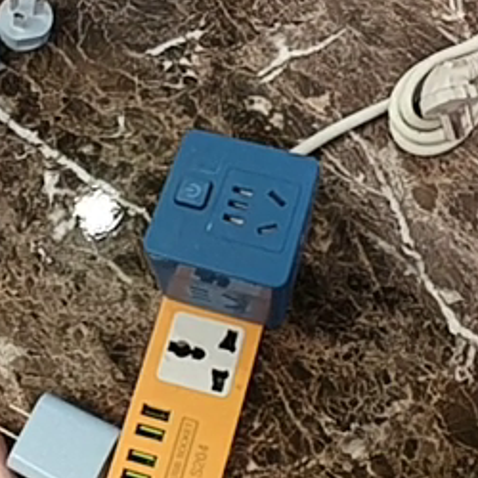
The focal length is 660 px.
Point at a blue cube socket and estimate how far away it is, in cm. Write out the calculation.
Location: (232, 215)
Edges: (156, 208), (303, 245)
Apparent size = √((303 - 156)² + (245 - 208)²) = 152 px
Physical size ≈ 6.0 cm
Distance = focal length · physical size / apparent size = 660 · 6.0 / 152 = 26.1 cm
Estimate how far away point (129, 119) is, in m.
0.387
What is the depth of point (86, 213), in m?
0.361
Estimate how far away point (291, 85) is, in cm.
39.3
